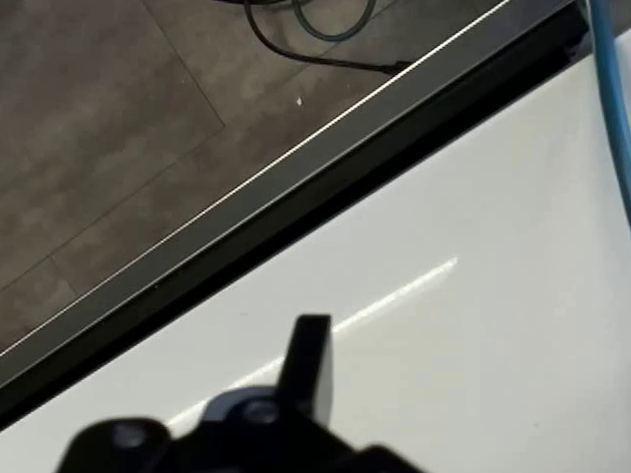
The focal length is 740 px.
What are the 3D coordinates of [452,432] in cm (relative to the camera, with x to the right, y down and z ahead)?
(6.7, 9.6, 35.1)

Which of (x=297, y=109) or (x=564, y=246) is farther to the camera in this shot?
(x=297, y=109)

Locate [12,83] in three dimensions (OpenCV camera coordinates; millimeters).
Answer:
(-562, -284, 1456)

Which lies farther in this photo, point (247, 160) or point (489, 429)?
point (247, 160)

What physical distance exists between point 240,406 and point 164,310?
355mm

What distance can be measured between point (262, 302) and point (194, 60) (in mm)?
1023

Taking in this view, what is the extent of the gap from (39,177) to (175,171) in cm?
29.2

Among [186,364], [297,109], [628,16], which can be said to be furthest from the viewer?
[297,109]

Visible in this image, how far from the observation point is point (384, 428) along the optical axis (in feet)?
1.19

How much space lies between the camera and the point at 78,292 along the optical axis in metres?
1.52

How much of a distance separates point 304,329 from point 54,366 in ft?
1.28

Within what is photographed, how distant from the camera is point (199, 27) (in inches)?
51.23

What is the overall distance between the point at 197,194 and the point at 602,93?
3.738 feet

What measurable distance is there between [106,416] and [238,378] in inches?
3.45

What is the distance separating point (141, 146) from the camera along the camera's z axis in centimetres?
139.1

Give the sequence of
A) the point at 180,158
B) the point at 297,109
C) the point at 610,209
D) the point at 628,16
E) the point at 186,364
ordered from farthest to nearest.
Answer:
the point at 180,158 > the point at 297,109 > the point at 628,16 > the point at 186,364 > the point at 610,209

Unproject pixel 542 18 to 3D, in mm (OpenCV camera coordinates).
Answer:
(107, -103, 343)

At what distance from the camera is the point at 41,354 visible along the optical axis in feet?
1.62

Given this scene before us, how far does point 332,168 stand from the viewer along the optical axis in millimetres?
400

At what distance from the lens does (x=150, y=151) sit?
4.551 ft

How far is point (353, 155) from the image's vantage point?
395 mm

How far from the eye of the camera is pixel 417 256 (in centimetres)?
33.6

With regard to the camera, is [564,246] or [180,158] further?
[180,158]
